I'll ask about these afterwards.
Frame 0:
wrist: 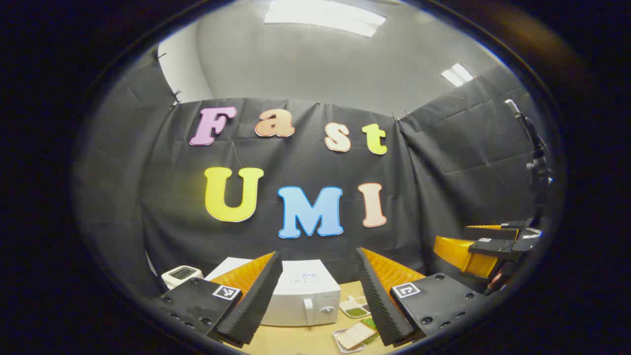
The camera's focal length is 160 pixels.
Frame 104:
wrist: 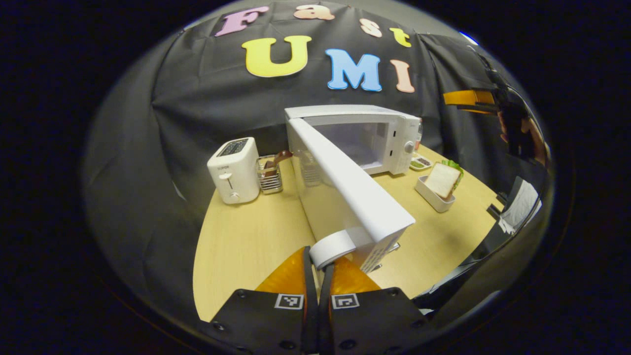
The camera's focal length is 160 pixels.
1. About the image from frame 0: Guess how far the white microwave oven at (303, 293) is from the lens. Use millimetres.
353 mm
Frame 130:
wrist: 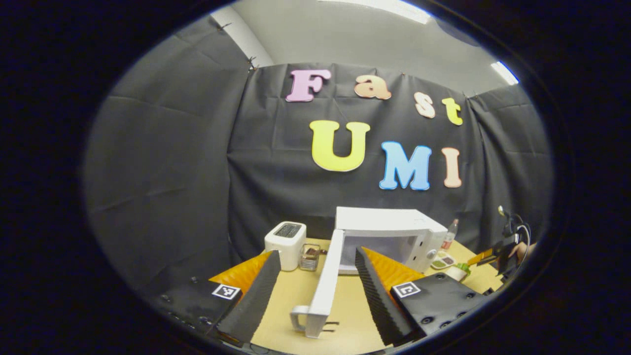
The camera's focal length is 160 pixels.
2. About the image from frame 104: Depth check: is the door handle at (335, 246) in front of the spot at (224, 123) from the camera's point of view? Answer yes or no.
Yes
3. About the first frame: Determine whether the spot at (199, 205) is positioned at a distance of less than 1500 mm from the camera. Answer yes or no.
Yes
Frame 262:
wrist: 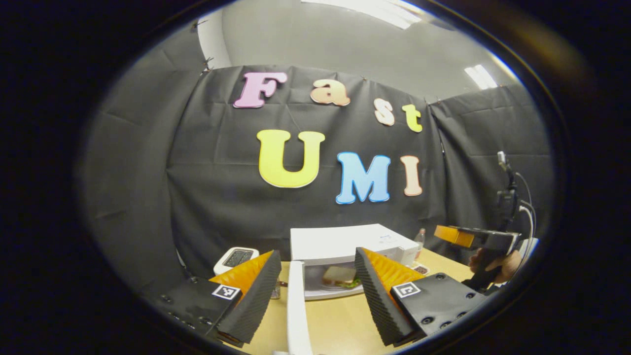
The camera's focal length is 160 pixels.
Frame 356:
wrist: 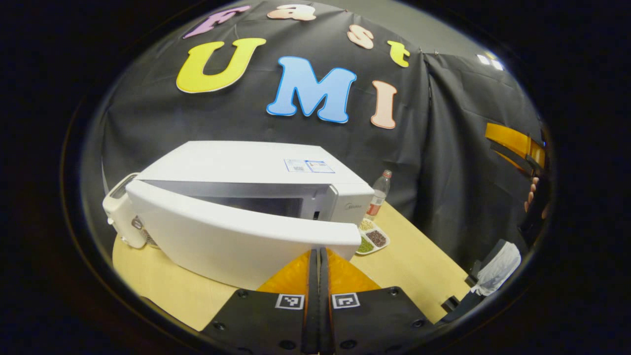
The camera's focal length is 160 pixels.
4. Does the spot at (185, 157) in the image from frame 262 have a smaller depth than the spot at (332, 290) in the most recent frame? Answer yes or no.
No
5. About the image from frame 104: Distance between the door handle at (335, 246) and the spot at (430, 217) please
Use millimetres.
443 mm
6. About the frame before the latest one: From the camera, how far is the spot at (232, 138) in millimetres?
718 mm
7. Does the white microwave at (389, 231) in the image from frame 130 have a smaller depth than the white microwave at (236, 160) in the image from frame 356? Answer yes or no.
No
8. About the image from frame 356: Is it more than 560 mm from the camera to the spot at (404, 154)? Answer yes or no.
Yes
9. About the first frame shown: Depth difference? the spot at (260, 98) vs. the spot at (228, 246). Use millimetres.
313 mm
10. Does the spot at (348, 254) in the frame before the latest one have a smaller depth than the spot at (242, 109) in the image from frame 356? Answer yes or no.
Yes
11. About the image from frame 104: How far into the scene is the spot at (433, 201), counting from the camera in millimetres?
418 mm
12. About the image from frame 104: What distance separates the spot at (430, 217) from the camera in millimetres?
386 mm
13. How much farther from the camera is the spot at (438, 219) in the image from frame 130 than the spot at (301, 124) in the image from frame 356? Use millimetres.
225 mm
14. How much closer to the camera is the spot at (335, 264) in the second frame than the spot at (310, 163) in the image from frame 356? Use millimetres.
220 mm
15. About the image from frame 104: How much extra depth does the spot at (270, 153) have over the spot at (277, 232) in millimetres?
403 mm
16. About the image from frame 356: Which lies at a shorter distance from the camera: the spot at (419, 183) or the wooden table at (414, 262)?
The wooden table at (414, 262)
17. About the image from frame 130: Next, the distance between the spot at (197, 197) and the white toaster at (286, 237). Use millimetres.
517 mm
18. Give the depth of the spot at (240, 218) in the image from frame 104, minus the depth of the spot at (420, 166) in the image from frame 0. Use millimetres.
-547 mm
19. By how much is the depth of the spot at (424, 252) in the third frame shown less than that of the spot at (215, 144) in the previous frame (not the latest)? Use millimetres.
237 mm
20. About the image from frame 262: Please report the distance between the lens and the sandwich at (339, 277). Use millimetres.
515 mm
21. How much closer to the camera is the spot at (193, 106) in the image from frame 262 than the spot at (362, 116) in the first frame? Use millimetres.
544 mm
